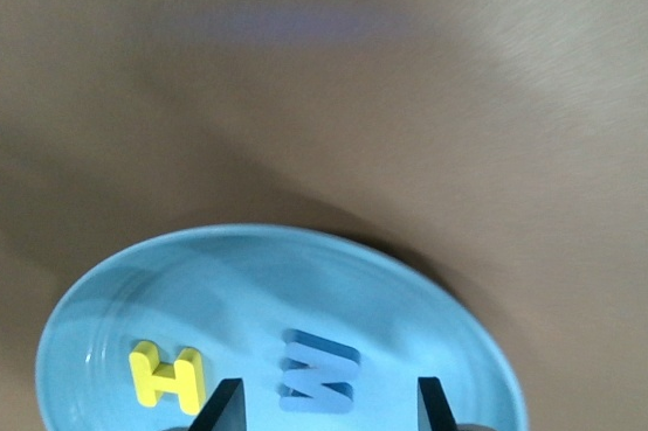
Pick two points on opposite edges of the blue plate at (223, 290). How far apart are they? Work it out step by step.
Physical size ≈ 17.6 cm
Opposite edges: (36, 367), (510, 367)
Size in pixels = 510 − 36 = 474 px
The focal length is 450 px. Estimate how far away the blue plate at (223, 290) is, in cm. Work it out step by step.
Distance = focal length × physical size ÷ size in pixels = 450 × 17.6 ÷ 474 = 16.7 cm
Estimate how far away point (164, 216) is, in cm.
16.8
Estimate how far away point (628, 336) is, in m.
0.17
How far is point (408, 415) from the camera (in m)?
0.20
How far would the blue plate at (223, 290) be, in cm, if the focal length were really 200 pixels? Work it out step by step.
Distance = focal length × physical size ÷ size in pixels = 200 × 17.6 ÷ 474 = 7.4 cm
